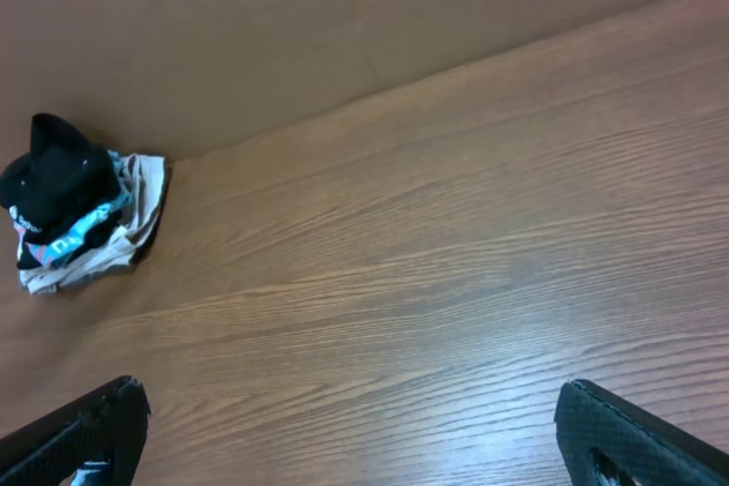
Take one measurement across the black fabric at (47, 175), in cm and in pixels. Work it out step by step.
Physical size ~ 19.1 cm
Opposite edges: (4, 206), (93, 143)
Size in pixels = sqrt((93 - 4)**2 + (206 - 143)**2) = 109 px
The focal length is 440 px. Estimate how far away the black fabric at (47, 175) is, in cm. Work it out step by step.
Depth = focal length * physical size / size in pixels = 440 * 19.1 / 109 = 77.1 cm
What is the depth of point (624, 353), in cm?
44.8
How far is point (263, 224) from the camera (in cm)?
75.2
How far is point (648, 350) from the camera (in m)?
0.441
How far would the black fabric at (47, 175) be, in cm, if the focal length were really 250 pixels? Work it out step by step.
Depth = focal length * physical size / size in pixels = 250 * 19.1 / 109 = 43.8 cm
